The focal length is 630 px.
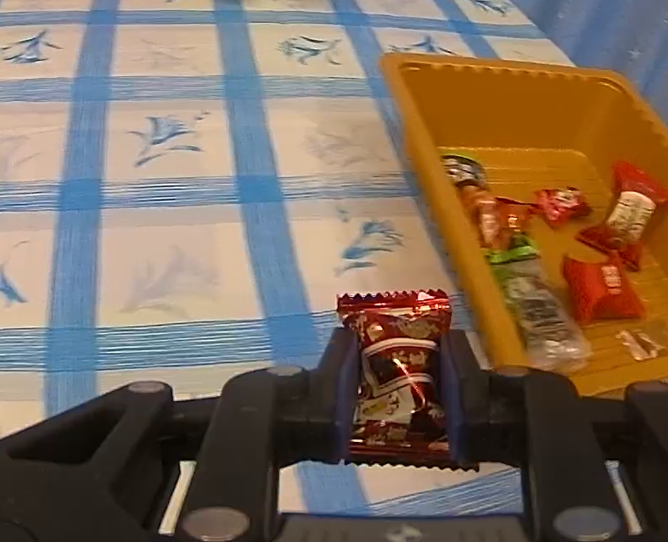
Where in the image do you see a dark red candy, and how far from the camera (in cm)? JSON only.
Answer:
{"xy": [395, 375], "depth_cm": 15.0}

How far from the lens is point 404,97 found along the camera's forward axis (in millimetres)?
392

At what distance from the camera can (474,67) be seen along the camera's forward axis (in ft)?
1.43

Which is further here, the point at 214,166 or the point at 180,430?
the point at 214,166

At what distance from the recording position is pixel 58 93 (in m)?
0.43

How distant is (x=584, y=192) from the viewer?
46.2 centimetres

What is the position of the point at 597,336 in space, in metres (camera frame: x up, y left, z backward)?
(-0.043, -0.160, -0.366)

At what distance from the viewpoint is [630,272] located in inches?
16.14

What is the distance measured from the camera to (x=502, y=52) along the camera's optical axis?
0.58 metres

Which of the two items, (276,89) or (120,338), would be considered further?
(276,89)

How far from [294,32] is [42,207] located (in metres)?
0.29

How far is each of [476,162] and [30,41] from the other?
0.38m

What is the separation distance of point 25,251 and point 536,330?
295 mm

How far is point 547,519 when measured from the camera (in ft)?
0.20

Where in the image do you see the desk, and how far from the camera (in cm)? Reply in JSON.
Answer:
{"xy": [79, 180], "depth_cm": 38.5}

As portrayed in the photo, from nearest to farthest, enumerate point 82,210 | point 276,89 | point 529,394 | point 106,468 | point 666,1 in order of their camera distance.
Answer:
1. point 106,468
2. point 529,394
3. point 82,210
4. point 276,89
5. point 666,1

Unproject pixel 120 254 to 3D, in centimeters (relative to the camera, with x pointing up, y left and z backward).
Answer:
(0.7, 12.5, -35.6)

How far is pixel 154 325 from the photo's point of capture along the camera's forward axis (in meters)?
0.33

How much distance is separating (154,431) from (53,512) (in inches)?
1.09
